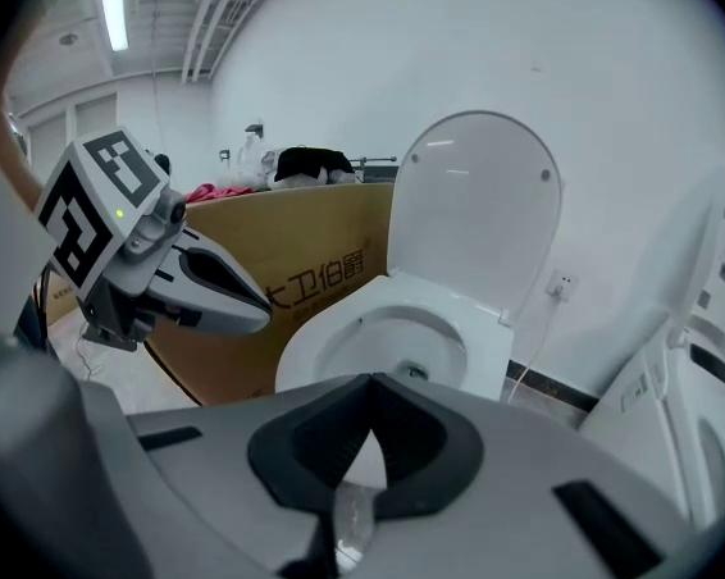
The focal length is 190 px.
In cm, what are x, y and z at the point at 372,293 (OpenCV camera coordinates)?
(2.3, 1.1, 47.0)

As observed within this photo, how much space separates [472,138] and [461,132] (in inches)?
1.07

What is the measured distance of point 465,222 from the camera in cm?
36.5

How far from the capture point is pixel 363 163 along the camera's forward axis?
2.161 ft

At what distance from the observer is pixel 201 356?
1.095 ft

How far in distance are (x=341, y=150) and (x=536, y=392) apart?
5.139 feet

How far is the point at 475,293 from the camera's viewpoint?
40.0 cm

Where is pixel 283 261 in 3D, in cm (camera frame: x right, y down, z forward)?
(-17.6, -6.0, 41.2)

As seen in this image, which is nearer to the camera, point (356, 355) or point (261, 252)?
point (261, 252)

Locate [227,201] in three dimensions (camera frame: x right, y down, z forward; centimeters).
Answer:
(-23.2, -14.6, 27.4)

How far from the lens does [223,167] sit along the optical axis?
80.18 inches

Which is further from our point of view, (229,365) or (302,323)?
(302,323)

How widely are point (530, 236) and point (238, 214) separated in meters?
0.542

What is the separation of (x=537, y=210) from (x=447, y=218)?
184 millimetres

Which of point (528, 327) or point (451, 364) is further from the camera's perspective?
point (528, 327)

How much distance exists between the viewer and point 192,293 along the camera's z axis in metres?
0.105

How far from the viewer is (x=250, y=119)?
1.224 metres

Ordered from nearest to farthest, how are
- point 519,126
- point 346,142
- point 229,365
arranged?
point 519,126
point 229,365
point 346,142

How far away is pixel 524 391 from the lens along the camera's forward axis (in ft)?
2.450

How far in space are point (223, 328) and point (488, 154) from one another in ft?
1.574

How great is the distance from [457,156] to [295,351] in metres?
0.504

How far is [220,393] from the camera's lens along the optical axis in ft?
1.291

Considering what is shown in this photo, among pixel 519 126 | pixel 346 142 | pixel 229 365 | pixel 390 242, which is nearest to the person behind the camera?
pixel 519 126
